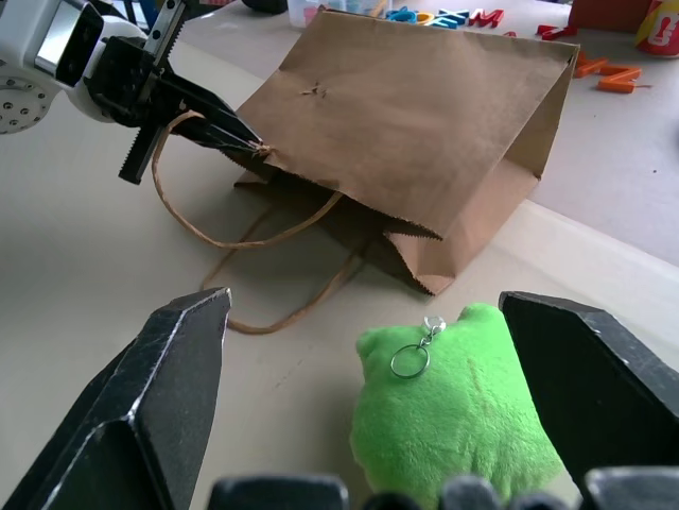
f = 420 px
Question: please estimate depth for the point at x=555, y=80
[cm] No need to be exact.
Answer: ~24cm

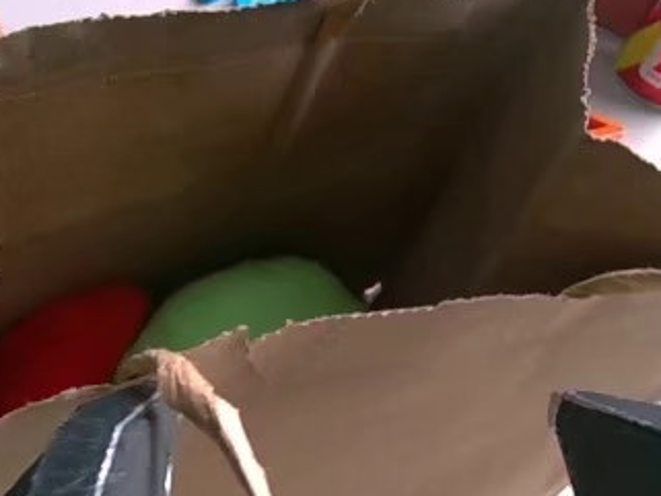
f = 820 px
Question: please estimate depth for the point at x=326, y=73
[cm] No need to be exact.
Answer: ~19cm

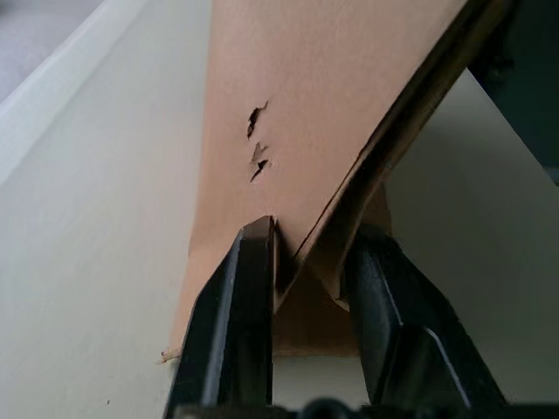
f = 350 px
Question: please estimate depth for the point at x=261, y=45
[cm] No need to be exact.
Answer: ~11cm

